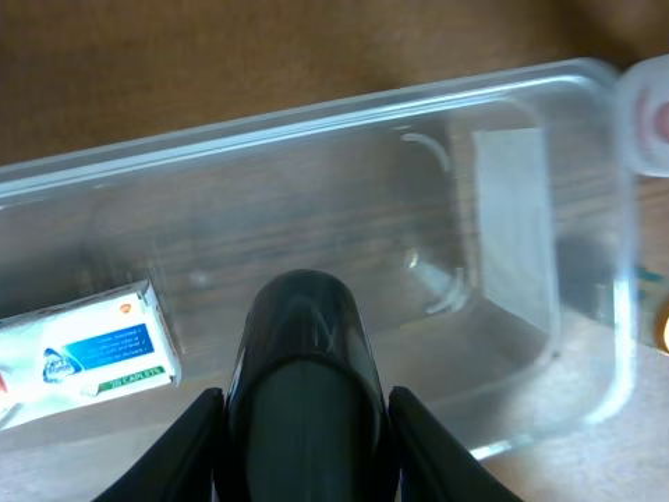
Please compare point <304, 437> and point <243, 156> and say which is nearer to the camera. Point <304, 437>
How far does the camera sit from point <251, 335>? 96 millimeters
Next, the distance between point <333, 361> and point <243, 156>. 167 millimeters
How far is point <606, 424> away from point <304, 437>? 315 millimeters
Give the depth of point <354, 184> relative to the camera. 240 millimeters
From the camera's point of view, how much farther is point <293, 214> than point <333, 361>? 156 millimeters
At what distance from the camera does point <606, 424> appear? 309 millimeters
